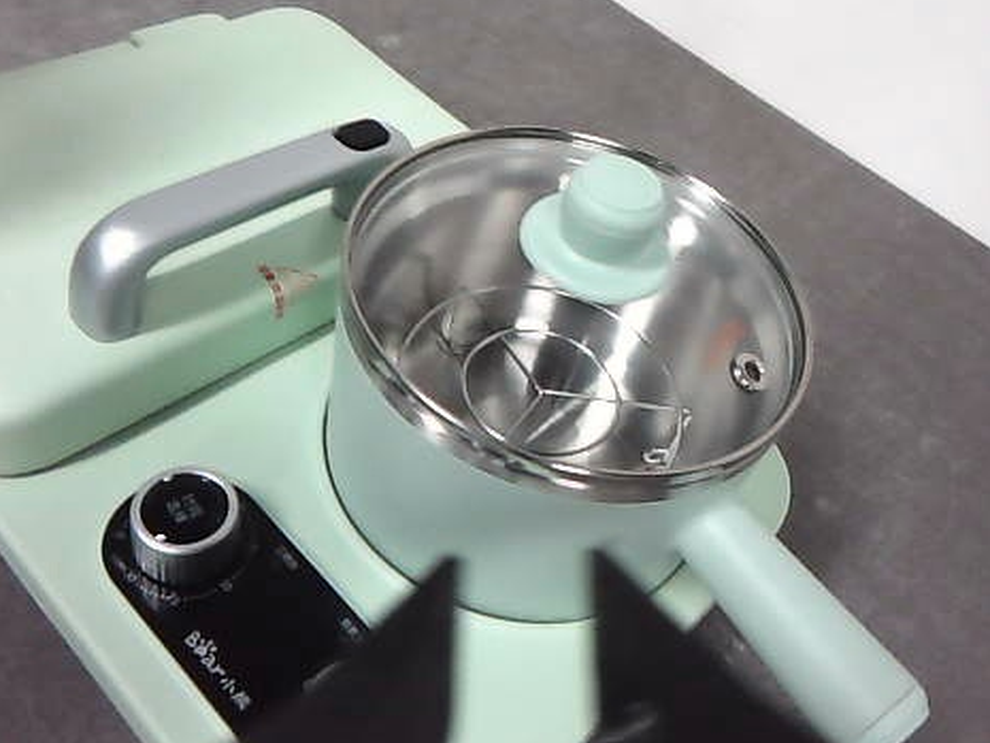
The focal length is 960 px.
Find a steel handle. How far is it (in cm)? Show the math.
Pixel: (199, 207)
Endpoints: (69, 302), (388, 127)
Apparent size = √((388 - 69)² + (302 - 127)²) = 364 px
True size ≈ 13.2 cm
Distance = focal length × true size / apparent size = 960 × 13.2 / 364 = 34.8 cm
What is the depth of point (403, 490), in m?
0.298
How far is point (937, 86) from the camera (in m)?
0.621
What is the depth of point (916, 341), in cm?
56.0
